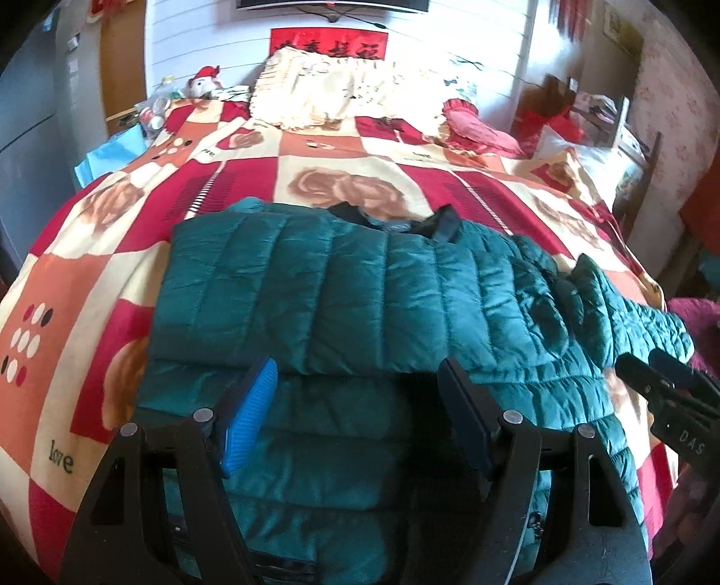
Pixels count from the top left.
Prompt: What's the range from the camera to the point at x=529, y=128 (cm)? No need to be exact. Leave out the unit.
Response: 91

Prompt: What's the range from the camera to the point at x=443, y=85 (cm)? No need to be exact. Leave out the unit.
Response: 89

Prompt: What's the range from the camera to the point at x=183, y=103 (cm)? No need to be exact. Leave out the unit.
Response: 65

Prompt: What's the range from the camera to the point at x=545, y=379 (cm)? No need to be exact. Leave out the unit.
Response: 20

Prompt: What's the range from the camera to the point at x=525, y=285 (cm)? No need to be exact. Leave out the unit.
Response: 25

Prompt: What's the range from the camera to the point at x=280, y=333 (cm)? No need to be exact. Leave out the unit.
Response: 19

